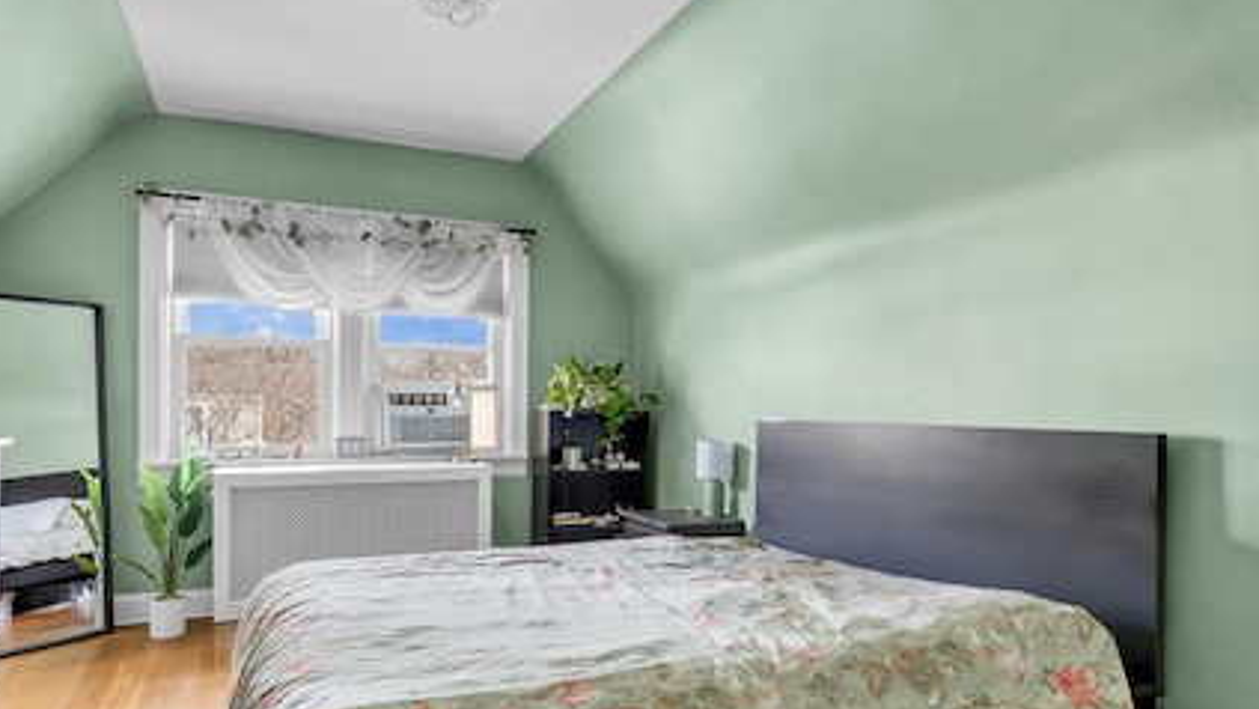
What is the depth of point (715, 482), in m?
4.170
